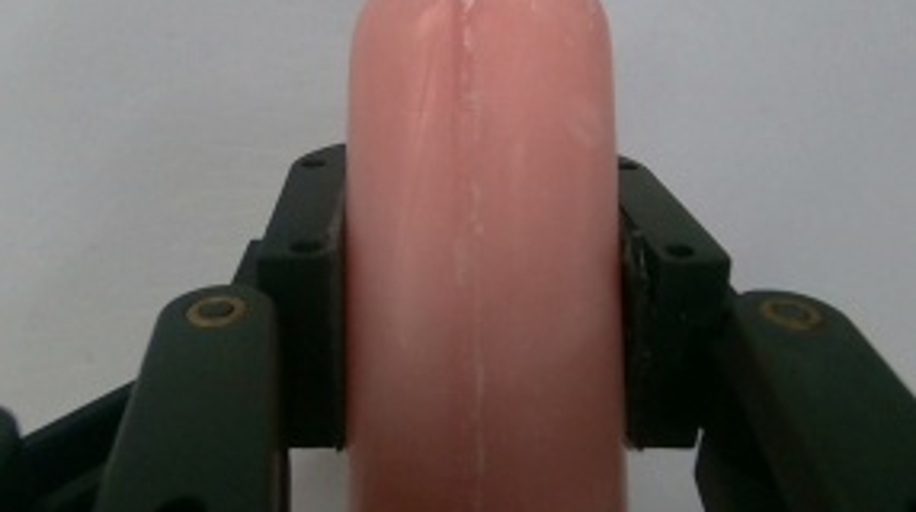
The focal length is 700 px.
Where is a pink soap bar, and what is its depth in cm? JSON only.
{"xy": [488, 504], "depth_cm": 7.3}
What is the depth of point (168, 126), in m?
0.142
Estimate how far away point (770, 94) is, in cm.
15.0
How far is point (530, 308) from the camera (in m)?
0.075
